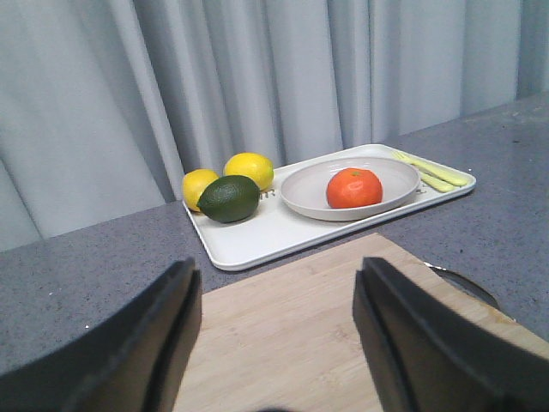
Prompt: If the orange at pixel (353, 188) and the dark green lime exchange spots in this image, where does the dark green lime sit relative to the orange at pixel (353, 188), left or right?
Response: Right.

Prompt: Suppose the dark green lime slid a tiny bit left within the picture. Would its on-screen distance from the orange at pixel (353, 188) grow?
Response: Yes.

